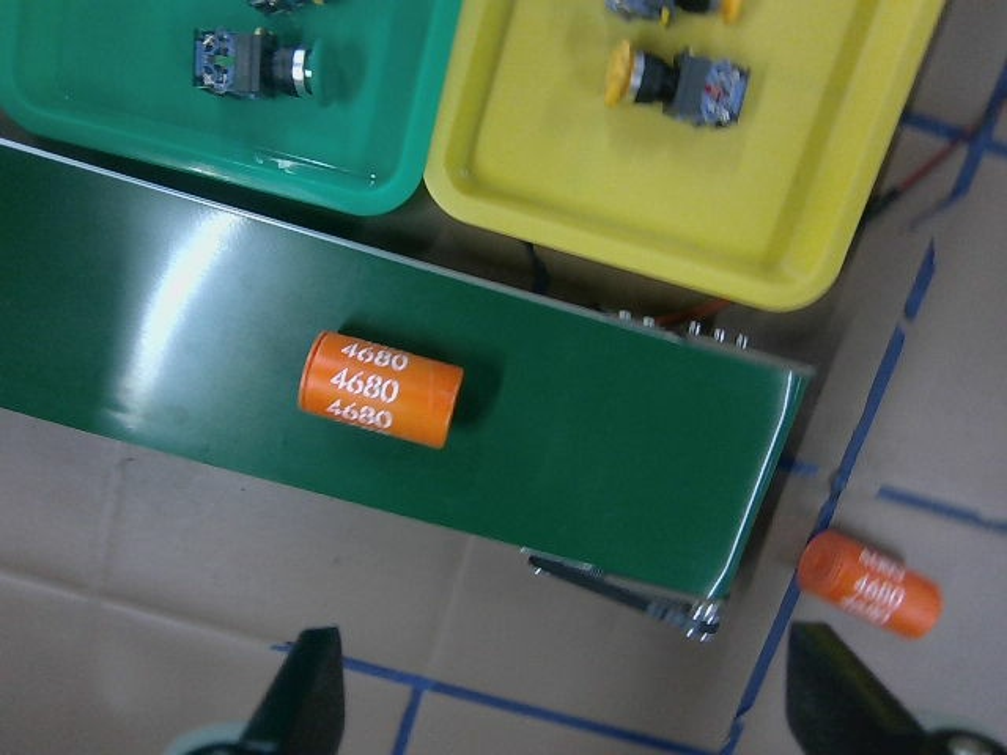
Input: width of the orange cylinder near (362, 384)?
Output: 4.6 centimetres
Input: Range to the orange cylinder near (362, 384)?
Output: 38.9 centimetres
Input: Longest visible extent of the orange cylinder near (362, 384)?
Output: 8.3 centimetres
